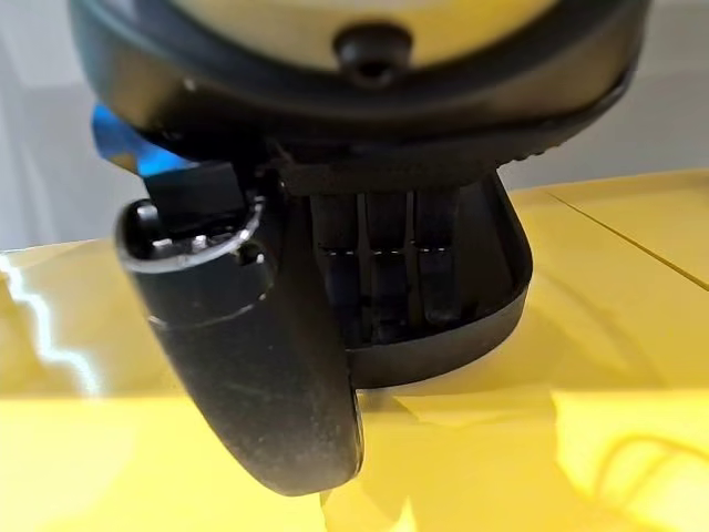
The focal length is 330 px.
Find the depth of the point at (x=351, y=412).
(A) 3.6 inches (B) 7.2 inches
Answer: (A) 3.6 inches
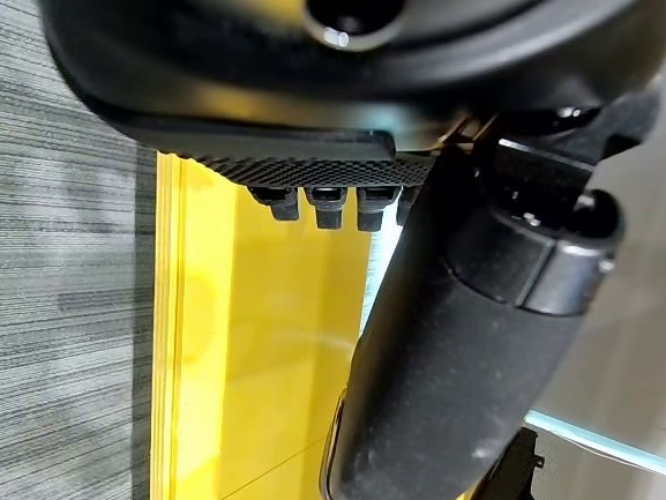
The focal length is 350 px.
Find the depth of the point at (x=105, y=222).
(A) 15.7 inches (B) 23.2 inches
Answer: (B) 23.2 inches
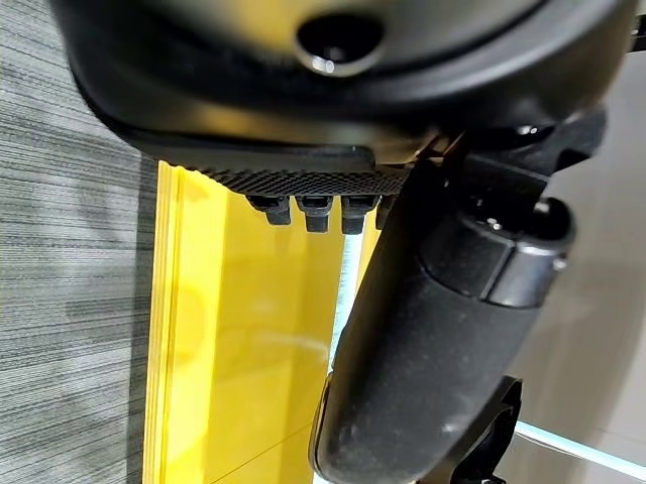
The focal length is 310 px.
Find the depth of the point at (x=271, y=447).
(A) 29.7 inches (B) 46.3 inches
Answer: (A) 29.7 inches
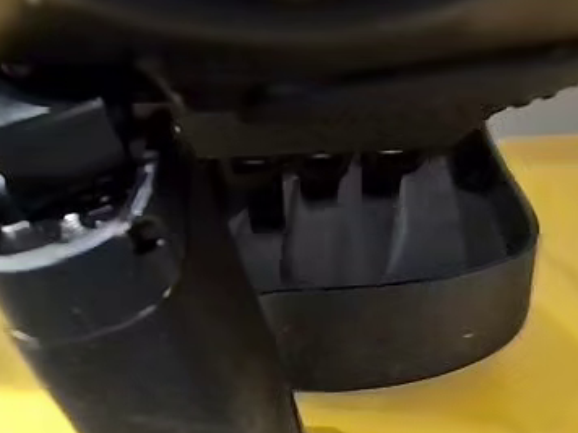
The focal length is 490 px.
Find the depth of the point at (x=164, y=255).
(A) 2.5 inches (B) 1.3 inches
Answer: (A) 2.5 inches
